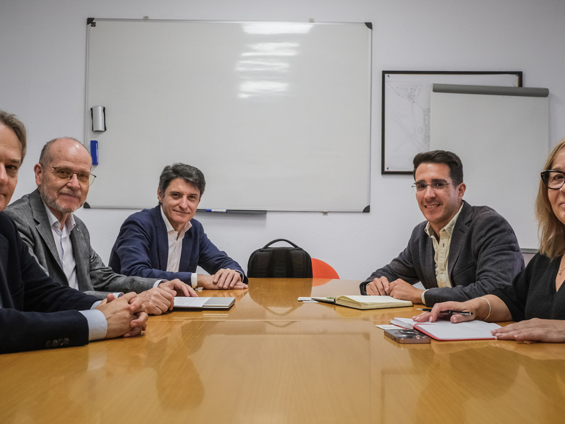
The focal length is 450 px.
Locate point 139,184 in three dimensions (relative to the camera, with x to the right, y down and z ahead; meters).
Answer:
(-1.12, -0.22, 3.58)

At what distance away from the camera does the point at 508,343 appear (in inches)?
47.0

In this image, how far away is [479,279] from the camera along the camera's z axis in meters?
2.00

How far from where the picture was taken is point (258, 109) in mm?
3617

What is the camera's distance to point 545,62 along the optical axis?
360cm

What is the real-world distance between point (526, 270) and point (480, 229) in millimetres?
562

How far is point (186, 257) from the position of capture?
2913mm

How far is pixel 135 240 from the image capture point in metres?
2.56

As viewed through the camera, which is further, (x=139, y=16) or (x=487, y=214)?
(x=139, y=16)

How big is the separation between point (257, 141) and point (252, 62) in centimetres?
63

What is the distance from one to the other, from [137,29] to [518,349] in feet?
11.5

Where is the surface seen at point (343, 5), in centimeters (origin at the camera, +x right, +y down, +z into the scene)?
(49, -165, 363)

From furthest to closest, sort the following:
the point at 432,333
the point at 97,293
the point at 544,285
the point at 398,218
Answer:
the point at 398,218 > the point at 97,293 > the point at 544,285 > the point at 432,333

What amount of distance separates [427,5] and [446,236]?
2.19 metres

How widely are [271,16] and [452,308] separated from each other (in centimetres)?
295

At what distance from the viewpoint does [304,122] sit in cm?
361

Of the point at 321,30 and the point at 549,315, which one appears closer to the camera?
the point at 549,315

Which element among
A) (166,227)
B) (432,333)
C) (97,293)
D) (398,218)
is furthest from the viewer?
(398,218)

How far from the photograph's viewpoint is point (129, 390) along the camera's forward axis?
2.67 ft

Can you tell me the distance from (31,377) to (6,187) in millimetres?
666

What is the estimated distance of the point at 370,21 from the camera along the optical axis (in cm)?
362

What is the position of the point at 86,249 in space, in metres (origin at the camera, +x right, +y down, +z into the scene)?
(-0.98, 0.19, 2.29)

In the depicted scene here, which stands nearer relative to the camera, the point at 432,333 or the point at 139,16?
the point at 432,333
